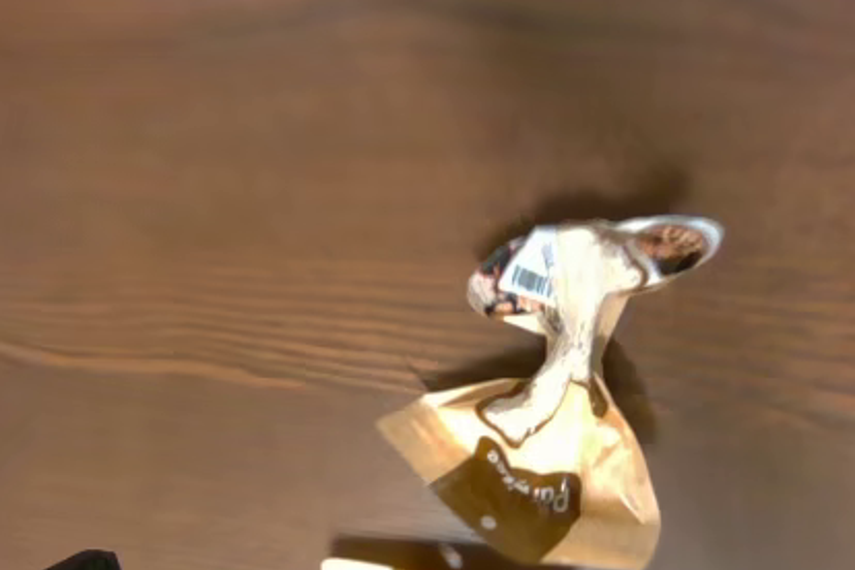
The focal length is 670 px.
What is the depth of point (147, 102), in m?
0.436
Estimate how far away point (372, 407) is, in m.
0.408
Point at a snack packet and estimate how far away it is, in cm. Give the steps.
Location: (523, 449)
Endpoints: (503, 553), (572, 223)
Size in the image = sqrt((572 - 503)^2 + (553 - 223)^2) = 337 px
Actual size: about 17.9 cm
Distance = focal length * actual size / size in the image = 670 * 17.9 / 337 = 35.6 cm
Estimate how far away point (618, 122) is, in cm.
38.1
